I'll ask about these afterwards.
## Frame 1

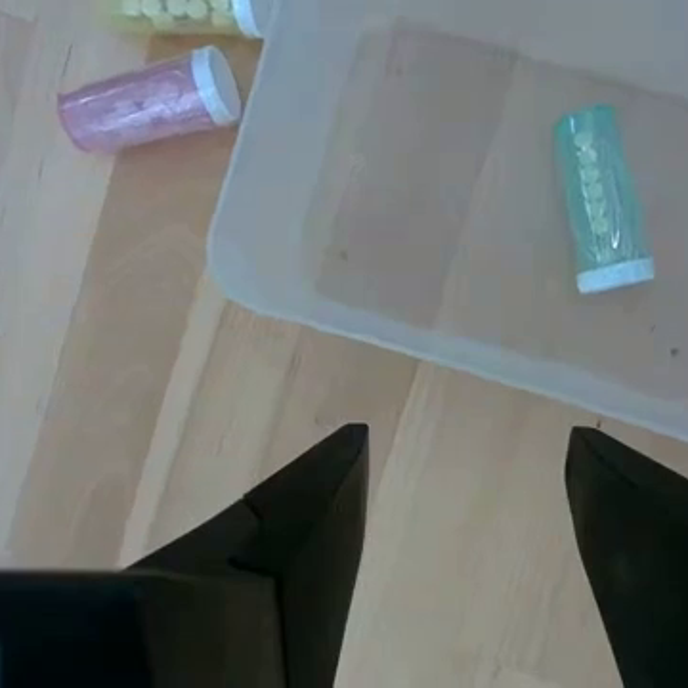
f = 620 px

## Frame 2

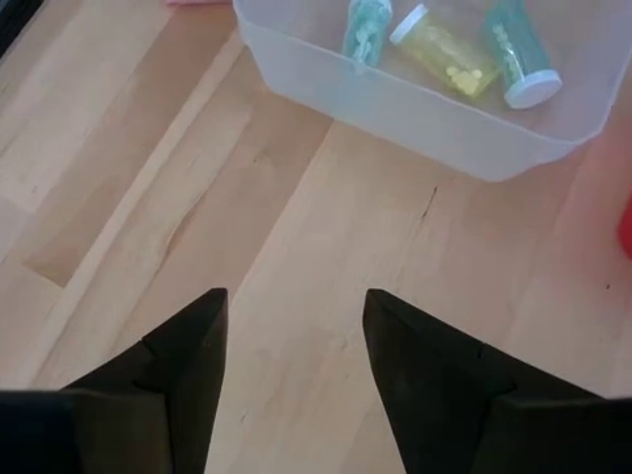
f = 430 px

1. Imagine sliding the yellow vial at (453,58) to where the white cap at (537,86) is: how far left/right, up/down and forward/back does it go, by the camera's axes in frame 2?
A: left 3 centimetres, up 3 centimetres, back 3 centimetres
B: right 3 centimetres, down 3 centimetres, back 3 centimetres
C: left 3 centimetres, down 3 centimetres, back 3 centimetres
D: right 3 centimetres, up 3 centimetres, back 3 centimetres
B
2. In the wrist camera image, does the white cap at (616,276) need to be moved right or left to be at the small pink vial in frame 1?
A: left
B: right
A
